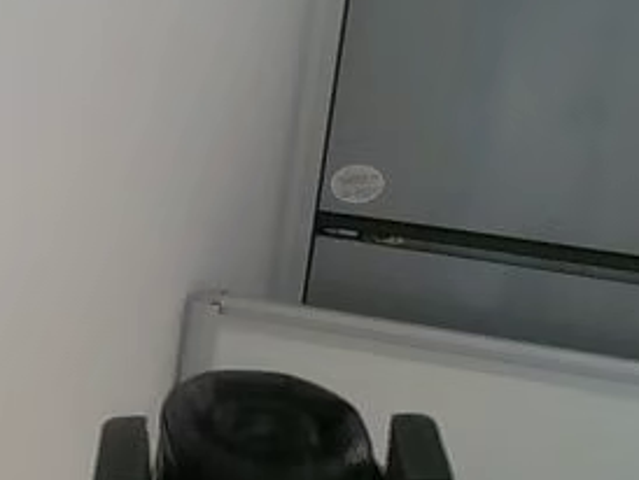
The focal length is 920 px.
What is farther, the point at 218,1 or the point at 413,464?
the point at 218,1

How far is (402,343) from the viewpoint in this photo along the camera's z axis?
0.910 meters

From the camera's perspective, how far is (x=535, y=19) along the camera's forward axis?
1.208 metres

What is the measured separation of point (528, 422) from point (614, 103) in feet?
1.603

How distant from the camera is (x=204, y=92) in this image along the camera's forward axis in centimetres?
88.6

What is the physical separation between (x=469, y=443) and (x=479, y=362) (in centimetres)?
8.2

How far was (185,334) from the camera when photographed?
0.953 m

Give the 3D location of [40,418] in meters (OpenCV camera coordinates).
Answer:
(-0.220, 0.140, 0.701)

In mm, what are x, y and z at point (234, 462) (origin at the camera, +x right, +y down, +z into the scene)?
(-15, 40, 162)

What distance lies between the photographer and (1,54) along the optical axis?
22.75 inches

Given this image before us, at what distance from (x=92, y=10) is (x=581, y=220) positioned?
0.745 m

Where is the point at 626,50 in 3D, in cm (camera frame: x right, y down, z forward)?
(37.5, -23.0, 119.1)

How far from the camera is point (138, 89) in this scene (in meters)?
0.762

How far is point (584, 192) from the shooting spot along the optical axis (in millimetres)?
1205

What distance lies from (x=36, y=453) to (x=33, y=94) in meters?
0.279

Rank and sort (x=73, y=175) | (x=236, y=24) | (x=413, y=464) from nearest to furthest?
(x=413, y=464), (x=73, y=175), (x=236, y=24)

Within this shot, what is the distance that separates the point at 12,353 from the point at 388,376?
1.310 feet

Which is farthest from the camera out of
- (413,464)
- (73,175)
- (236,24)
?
(236,24)

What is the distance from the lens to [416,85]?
4.036ft

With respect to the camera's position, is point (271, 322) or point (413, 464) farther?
point (271, 322)

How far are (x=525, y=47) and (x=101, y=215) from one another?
2.222 feet

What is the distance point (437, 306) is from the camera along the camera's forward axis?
123.7 centimetres
